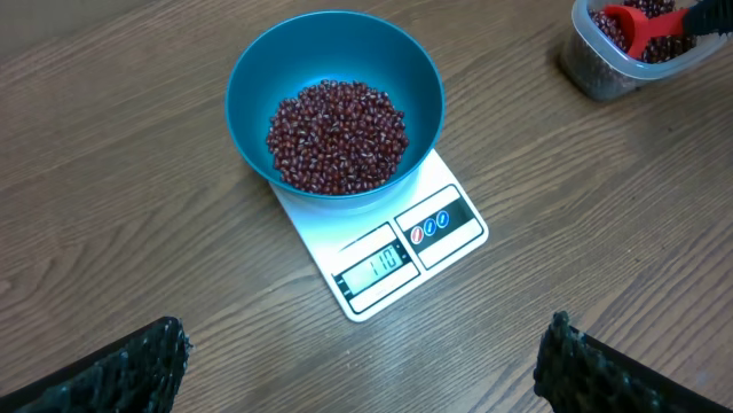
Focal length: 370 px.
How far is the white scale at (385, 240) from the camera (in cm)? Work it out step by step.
Physical size ≈ 15.1 cm
Opposite edges: (313, 256), (452, 175)
Apparent size = √((452 - 313)² + (256 - 175)²) = 161 px
Depth = focal length × physical size / apparent size = 370 × 15.1 / 161 = 34.7 cm
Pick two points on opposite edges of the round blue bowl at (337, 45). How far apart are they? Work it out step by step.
Physical size ≈ 16.7 cm
Opposite edges: (226, 104), (444, 104)
Apparent size = 444 - 226 = 218 px
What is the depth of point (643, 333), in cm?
33.6
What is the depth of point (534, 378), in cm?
32.0
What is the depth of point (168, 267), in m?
0.338
